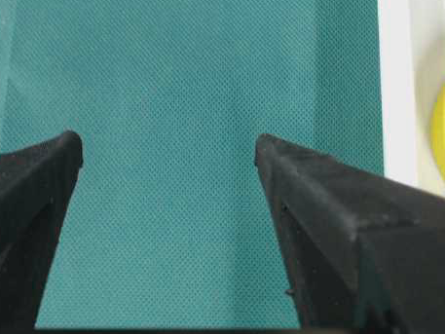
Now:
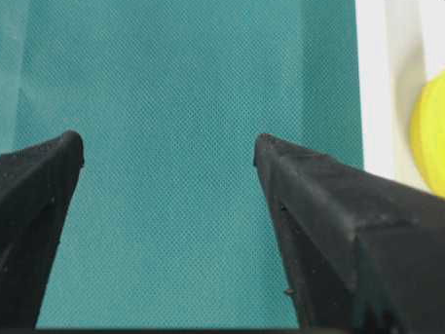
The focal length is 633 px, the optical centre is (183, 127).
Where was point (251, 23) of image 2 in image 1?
[260, 9]
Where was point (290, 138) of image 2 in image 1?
[301, 135]
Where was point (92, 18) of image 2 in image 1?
[87, 2]
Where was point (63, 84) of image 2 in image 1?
[56, 74]
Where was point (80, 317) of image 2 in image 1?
[73, 328]
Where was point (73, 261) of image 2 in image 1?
[66, 267]
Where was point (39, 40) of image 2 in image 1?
[29, 25]
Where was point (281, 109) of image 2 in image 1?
[292, 103]
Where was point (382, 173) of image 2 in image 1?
[404, 178]
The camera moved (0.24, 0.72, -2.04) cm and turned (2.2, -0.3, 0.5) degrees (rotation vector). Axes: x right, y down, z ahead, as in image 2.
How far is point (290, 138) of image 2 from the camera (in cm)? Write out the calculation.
Match in image 1: (301, 135)
Lens distortion: small
Without the rotation = (301, 135) rotated by (-2.2, 0.3, -0.5) degrees = (305, 158)
Disparity in y = 158 − 138 = 20 px
Pixels from centre = 158 − 127 = 31 px
Depth = (focal length × move down − pixels from centre × move ahead) / disparity = (633 × 0.72 − 31 × (-2.04)) / 20 = (455.76 − (-63.24)) / 20 = 519 / 20 = 25.9 cm
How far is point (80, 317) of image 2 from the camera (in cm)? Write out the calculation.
Match in image 1: (73, 328)
Lens distortion: small
Without the rotation = (73, 328) rotated by (-2.2, 0.3, -0.5) degrees = (77, 356)
Disparity in y = 356 − 317 = 39 px
Pixels from centre = 356 − 127 = 229 px
Depth = (focal length × move down − pixels from centre × move ahead) / disparity = (633 × 0.72 − 229 × (-2.04)) / 39 = (455.76 − (-467.16)) / 39 = 922.92 / 39 = 23.7 cm
